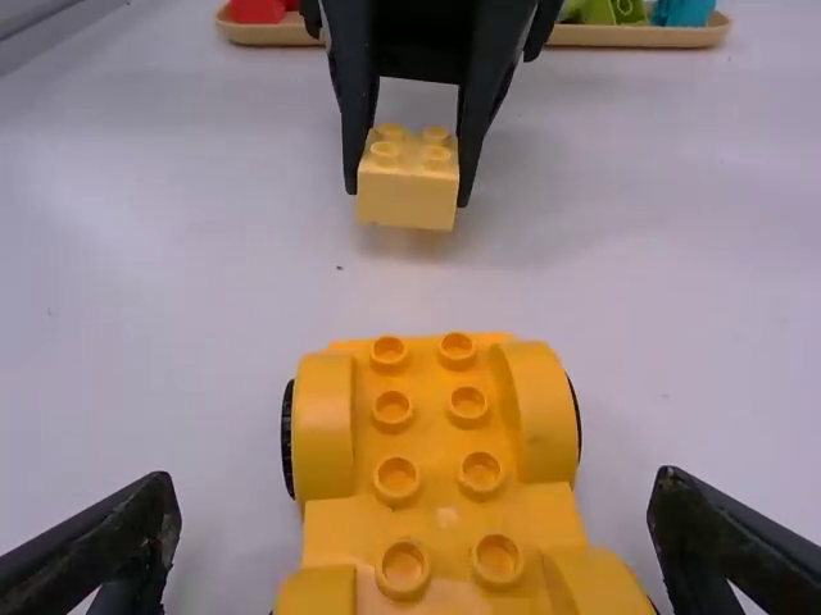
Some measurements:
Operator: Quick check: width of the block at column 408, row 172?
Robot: ~0.032 m.
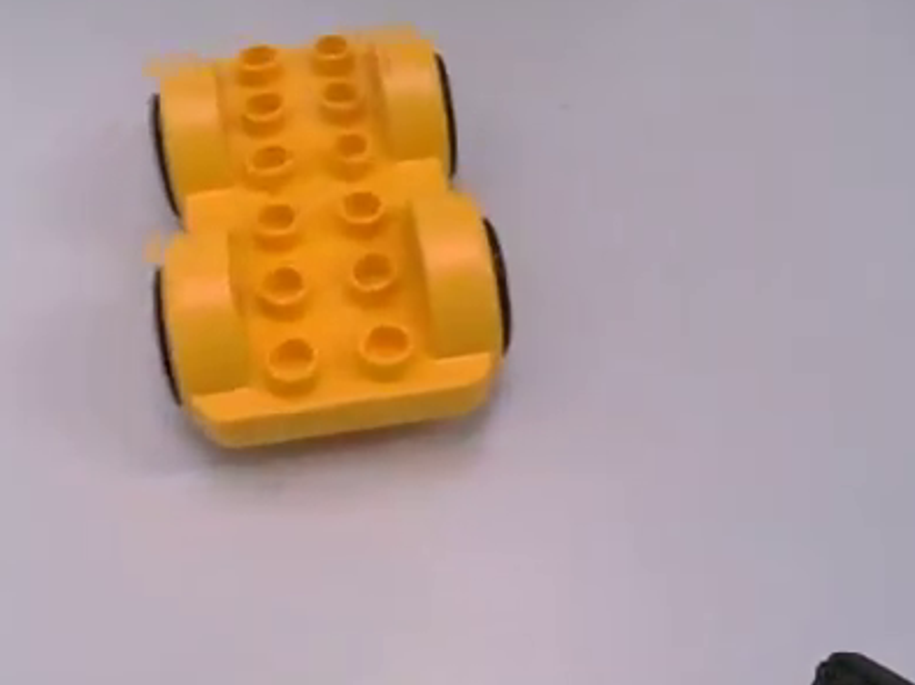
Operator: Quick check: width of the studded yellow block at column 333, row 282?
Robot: ~0.055 m.
